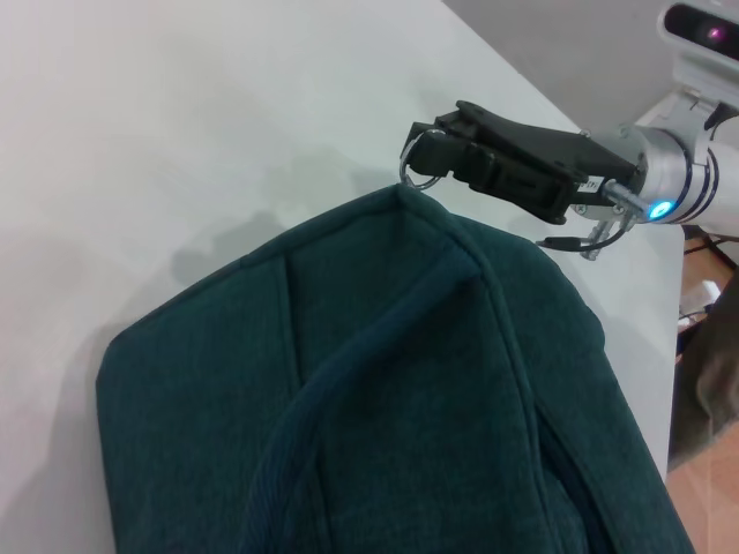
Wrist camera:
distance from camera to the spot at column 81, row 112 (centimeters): 41.3
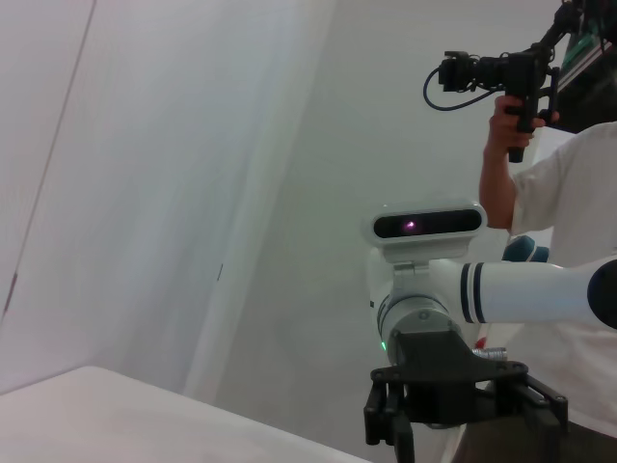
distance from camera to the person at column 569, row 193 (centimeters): 104.5
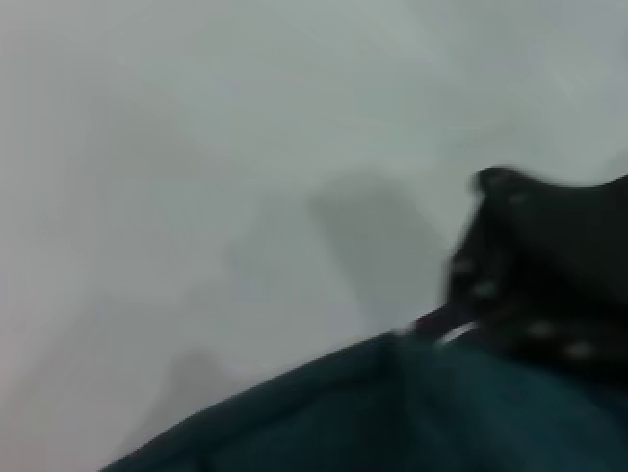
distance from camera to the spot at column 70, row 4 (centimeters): 46.3
